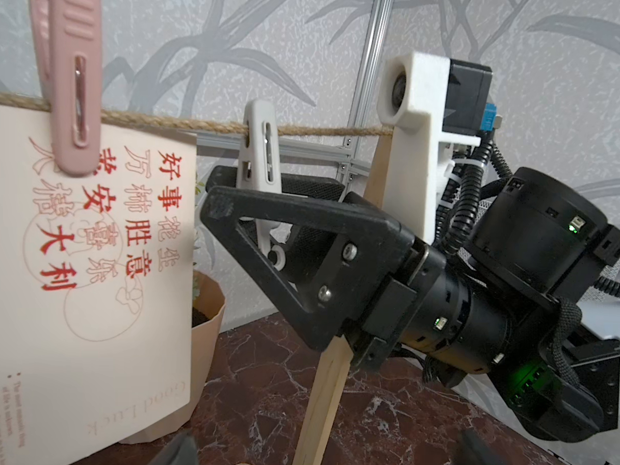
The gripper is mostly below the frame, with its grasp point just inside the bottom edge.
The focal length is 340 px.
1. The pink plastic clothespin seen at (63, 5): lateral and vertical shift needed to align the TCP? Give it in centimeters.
7.9 left; 10.4 up
